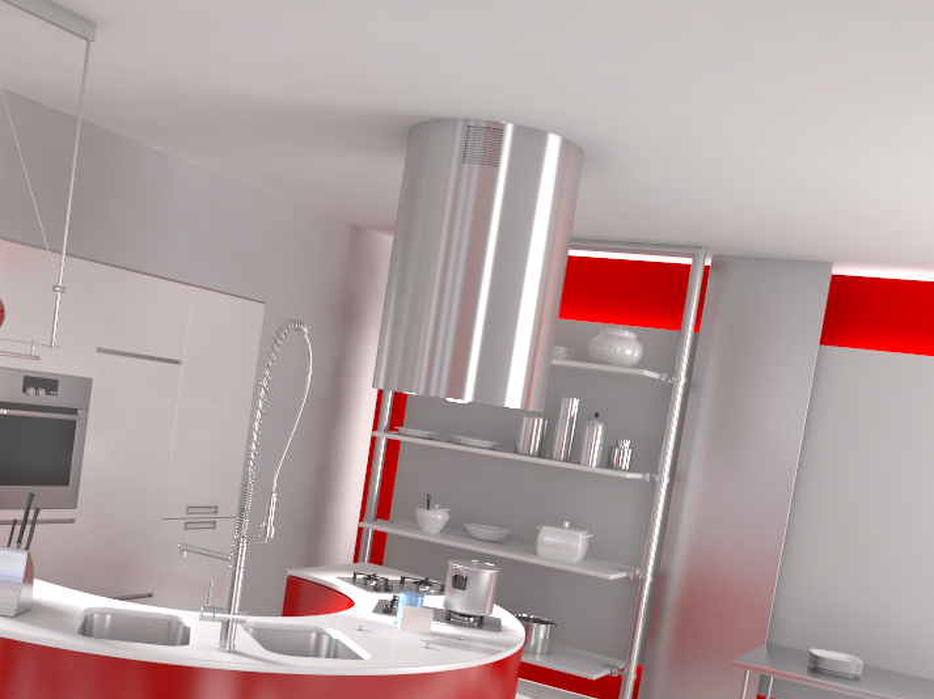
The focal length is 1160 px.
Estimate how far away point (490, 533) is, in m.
6.42
